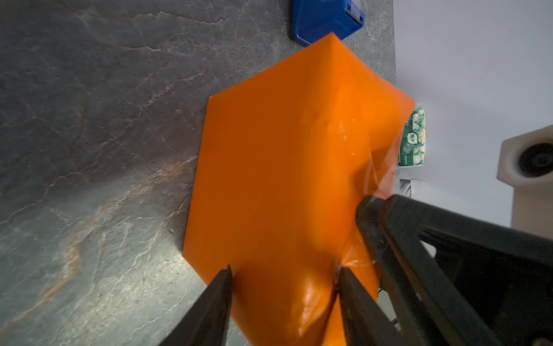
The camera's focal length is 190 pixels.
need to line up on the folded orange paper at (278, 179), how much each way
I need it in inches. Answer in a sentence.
The gripper is lined up with the folded orange paper at (278, 179) once it moves 0.0 inches to the right and 1.7 inches up.

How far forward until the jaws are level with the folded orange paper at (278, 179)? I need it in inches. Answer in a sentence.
To be level with the folded orange paper at (278, 179), the gripper must still advance 0.7 inches.

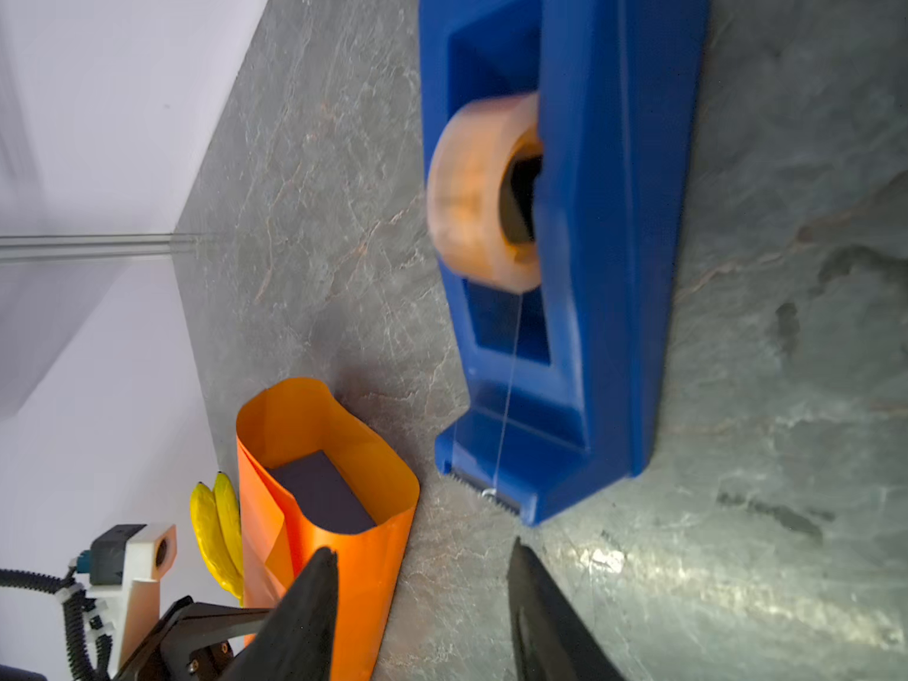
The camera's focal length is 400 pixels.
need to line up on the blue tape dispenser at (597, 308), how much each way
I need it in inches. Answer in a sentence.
The gripper is lined up with the blue tape dispenser at (597, 308) once it moves 1.9 inches to the right and 1.8 inches up.

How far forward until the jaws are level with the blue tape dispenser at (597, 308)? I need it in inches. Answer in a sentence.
To be level with the blue tape dispenser at (597, 308), the gripper must still advance 1.5 inches.

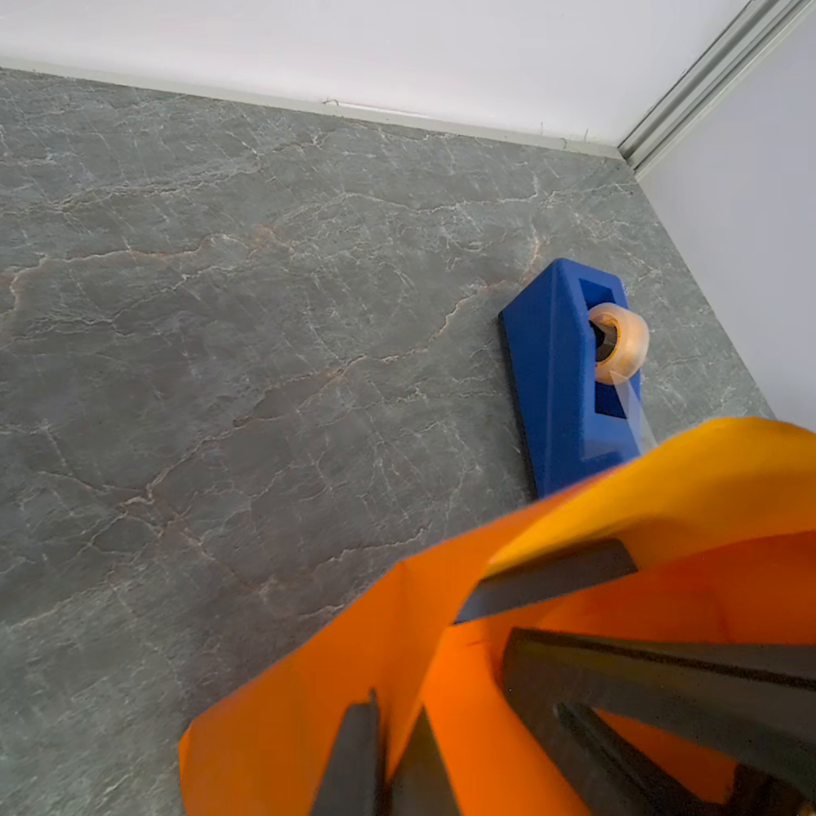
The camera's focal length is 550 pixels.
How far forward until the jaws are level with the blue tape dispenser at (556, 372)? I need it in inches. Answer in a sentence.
To be level with the blue tape dispenser at (556, 372), the gripper must still advance 10.4 inches.

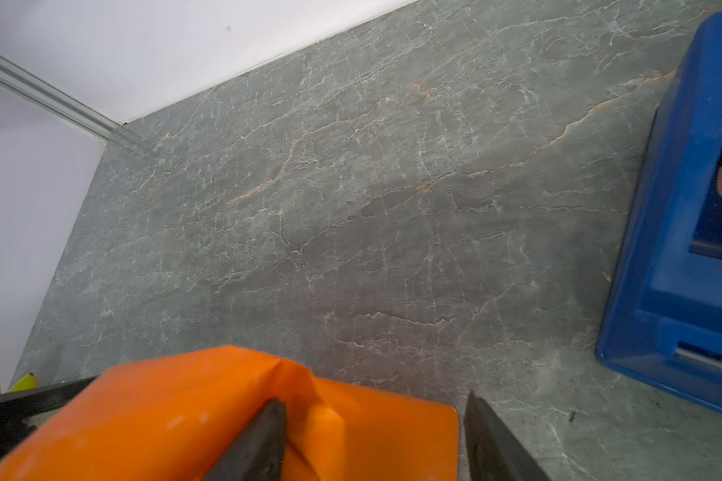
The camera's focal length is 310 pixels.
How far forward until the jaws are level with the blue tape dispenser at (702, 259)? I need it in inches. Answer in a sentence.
To be level with the blue tape dispenser at (702, 259), the gripper must still advance 1.7 inches.

